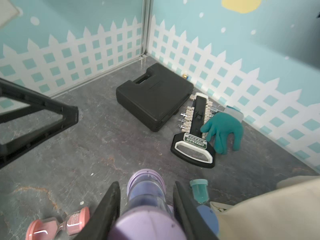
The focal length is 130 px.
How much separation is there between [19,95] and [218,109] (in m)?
0.572

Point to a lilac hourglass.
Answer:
(144, 199)

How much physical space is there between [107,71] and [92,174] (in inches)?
18.46

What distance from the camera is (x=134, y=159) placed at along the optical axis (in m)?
0.377

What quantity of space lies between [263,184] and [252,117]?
0.242 m

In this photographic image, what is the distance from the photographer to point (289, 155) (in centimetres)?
48.7

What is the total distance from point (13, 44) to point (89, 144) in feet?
1.153

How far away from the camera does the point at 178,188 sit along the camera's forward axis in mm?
84

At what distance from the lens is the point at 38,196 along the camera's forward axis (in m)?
0.283

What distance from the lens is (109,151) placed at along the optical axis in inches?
14.83

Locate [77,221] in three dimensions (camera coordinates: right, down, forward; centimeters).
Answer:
(-15.7, 18.1, 24.6)

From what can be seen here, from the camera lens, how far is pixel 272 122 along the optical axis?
52.2 centimetres

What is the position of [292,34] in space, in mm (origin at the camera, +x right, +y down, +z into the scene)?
(352, -214, 390)

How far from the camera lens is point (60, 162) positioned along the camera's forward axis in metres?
0.332

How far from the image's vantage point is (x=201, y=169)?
400mm

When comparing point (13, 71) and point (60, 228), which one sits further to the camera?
point (13, 71)

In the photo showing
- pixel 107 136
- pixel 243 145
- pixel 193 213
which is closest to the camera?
pixel 193 213

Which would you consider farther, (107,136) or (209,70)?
(209,70)
